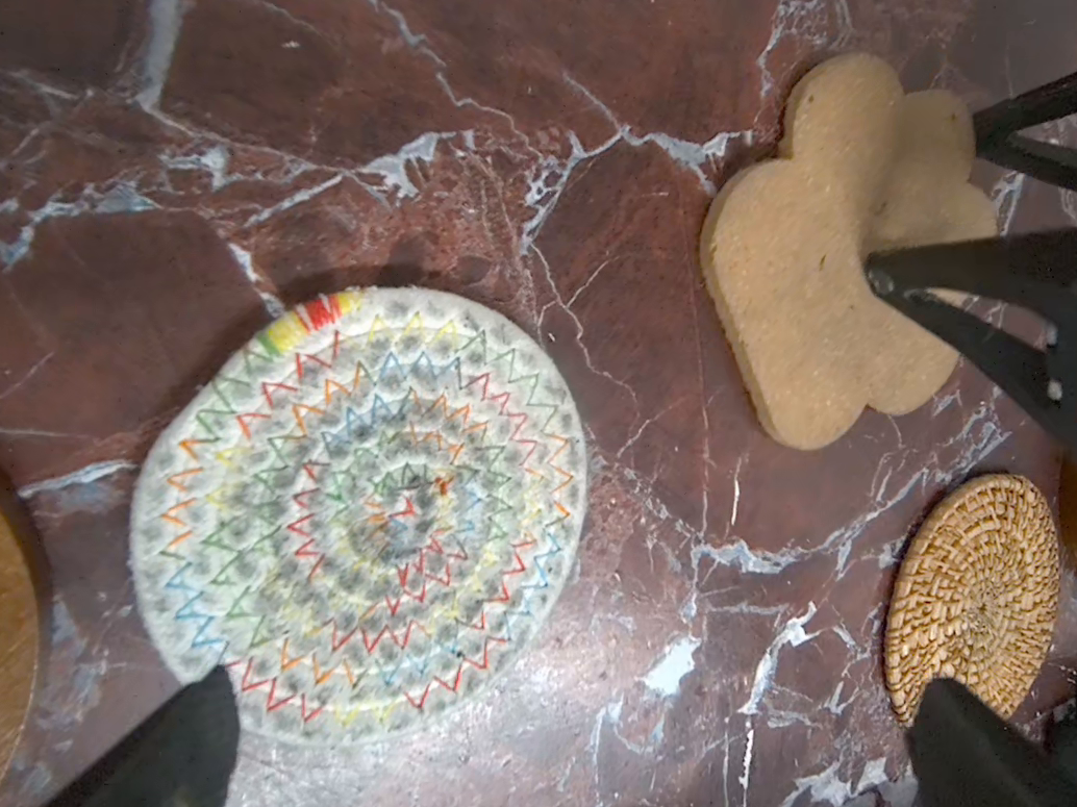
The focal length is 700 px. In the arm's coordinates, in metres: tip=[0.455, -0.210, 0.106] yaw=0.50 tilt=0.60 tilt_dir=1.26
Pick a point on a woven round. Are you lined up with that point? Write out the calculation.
Woven round: pixel (362, 489)
Spot straight below the gripper: (403, 520)
Offset right in the image ~ -0.010 m
Offset up in the image ~ 0.009 m
Image right, in the arm's axes = (cos(yaw), sin(yaw)) = (cos(0.50), sin(0.50)) = (0.878, 0.479)
Image up, in the arm's axes = (-sin(yaw), cos(yaw)) = (-0.479, 0.878)
Move = offset right * image right + offset up * image up = -0.010 * (0.878, 0.479) + 0.009 * (-0.479, 0.878) = (-0.013, 0.003) m
Goal = tip + move = (0.455, -0.210) + (-0.013, 0.003) = (0.442, -0.207) m
Length of the move = sqrt((-0.013)**2 + 0.003**2) = 0.013 m
Lined up (within 0.02 m)? 0.013 < 0.02, so yes
